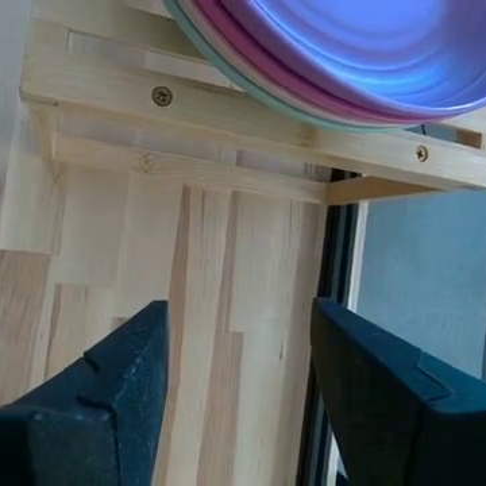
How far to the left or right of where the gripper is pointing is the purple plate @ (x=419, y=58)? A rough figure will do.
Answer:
Right 8 cm.
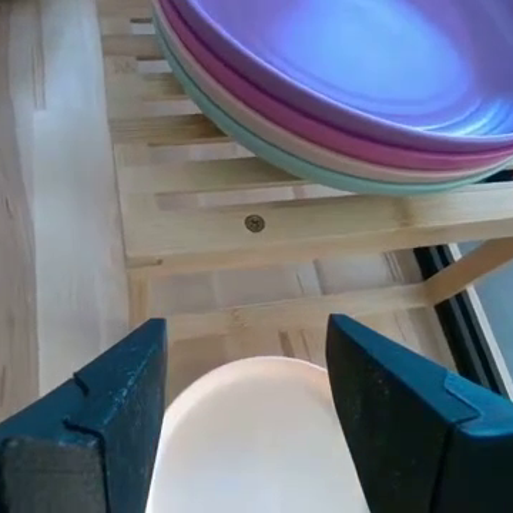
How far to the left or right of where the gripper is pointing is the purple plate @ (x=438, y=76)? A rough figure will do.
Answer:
Right 9 cm.
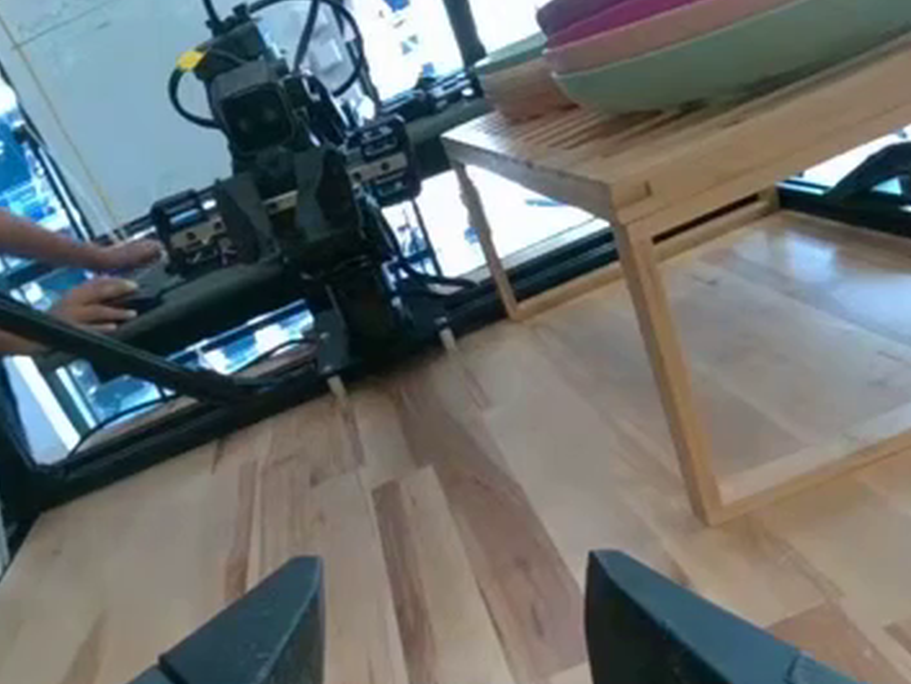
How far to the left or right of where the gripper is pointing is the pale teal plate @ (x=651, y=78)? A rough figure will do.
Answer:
Right 11 cm.
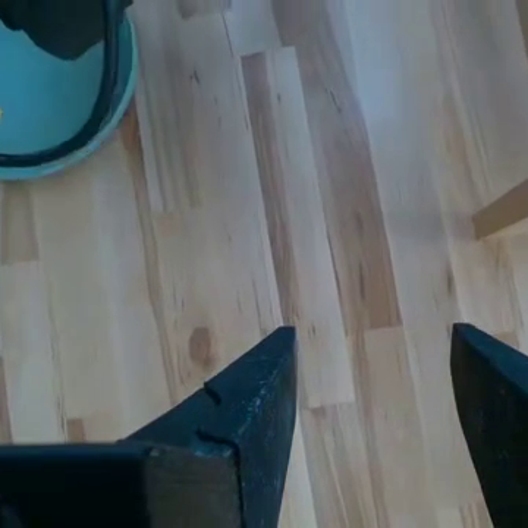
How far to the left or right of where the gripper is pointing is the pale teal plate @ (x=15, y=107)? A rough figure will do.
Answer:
Left 27 cm.
